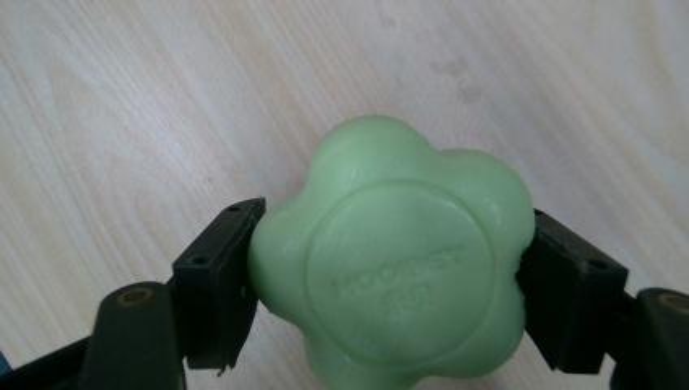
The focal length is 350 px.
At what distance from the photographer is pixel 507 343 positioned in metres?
0.064

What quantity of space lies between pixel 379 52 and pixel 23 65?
4.91 inches

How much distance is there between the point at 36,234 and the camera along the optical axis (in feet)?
0.407

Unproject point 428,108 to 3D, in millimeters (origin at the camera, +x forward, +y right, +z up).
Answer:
(123, 29, 30)

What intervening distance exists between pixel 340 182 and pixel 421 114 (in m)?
0.073

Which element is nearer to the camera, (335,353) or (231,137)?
(335,353)

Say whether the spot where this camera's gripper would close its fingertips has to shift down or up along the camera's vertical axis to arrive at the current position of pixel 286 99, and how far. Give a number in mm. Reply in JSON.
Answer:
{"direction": "up", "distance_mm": 40}

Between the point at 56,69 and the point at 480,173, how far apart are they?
0.476 feet

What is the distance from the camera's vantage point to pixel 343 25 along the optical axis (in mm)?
123

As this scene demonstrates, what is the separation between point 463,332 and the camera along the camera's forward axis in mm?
62

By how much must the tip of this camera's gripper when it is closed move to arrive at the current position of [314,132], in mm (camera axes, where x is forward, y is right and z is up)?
(11, -19, 28)

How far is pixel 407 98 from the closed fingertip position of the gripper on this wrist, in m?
0.043

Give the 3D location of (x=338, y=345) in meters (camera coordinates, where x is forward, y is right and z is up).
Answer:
(0.063, -0.001, -0.027)

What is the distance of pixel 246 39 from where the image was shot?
123 millimetres

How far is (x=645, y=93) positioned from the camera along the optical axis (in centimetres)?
12.2

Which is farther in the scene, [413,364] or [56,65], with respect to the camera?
[56,65]

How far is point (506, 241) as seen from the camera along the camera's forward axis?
6.2 cm

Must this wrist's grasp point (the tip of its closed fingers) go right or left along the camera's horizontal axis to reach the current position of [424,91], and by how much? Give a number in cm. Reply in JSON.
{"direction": "right", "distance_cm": 1.9}

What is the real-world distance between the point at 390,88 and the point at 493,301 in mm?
83

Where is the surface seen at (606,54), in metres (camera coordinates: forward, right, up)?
(0.122, 0.091, 0.049)

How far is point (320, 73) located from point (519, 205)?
8.4 centimetres

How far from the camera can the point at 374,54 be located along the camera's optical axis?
123 millimetres

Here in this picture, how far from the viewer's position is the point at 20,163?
0.124 metres

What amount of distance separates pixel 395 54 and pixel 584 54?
65mm
